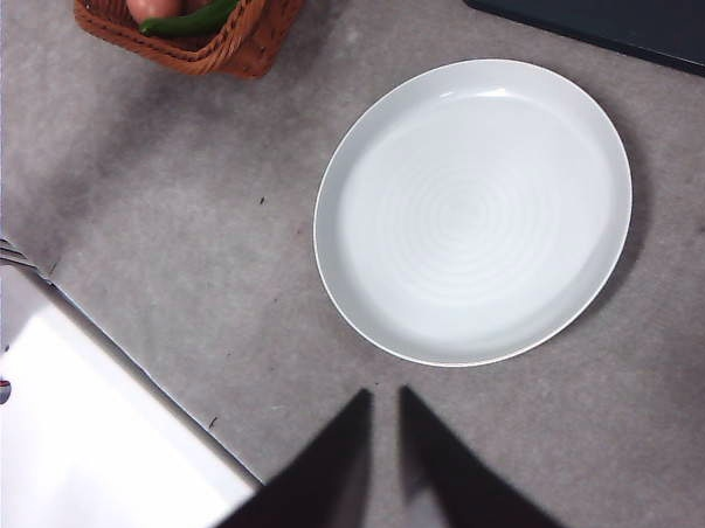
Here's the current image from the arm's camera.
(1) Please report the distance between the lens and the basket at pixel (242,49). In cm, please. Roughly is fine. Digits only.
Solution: 37
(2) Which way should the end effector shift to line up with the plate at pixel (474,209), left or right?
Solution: right
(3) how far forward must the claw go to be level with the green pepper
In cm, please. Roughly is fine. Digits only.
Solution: 34
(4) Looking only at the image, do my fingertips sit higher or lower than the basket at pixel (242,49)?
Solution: lower
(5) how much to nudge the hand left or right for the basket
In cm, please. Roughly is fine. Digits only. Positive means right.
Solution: -10
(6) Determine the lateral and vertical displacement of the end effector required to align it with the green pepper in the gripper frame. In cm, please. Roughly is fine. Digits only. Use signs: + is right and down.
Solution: -13, -11
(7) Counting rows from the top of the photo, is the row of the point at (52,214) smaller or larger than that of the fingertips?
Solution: smaller
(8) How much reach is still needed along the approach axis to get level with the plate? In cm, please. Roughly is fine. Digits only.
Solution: 20
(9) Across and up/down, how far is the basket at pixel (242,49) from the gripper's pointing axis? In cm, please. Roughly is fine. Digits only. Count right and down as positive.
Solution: -10, -9
